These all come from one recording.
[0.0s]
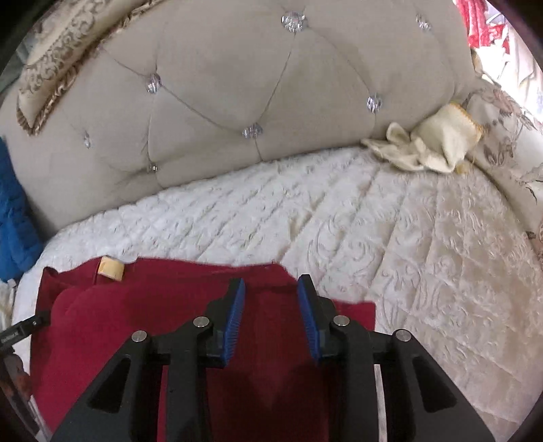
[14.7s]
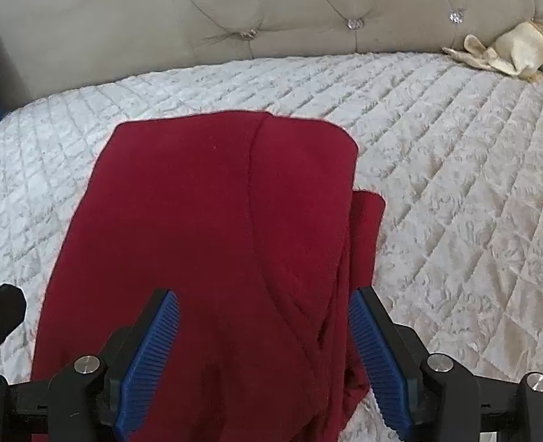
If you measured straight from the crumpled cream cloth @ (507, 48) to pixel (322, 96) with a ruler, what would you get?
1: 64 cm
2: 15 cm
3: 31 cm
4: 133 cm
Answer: 3
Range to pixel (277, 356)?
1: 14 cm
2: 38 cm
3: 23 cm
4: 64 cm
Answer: 1
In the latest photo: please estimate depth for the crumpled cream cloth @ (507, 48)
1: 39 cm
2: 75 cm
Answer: 1
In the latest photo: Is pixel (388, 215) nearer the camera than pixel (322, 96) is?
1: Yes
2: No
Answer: 1
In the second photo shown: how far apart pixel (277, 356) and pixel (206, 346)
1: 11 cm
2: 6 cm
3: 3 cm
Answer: 3
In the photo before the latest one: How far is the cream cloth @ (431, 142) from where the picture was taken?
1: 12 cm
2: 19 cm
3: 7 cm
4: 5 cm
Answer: 2
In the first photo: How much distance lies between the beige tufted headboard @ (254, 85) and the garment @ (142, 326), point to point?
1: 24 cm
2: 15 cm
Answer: 1
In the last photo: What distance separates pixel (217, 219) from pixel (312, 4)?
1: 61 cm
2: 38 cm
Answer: 2
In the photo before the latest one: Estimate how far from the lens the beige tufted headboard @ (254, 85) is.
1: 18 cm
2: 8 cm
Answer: 1
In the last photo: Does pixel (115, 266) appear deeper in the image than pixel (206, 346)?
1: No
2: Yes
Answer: 2
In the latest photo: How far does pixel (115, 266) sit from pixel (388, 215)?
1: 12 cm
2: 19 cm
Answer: 2
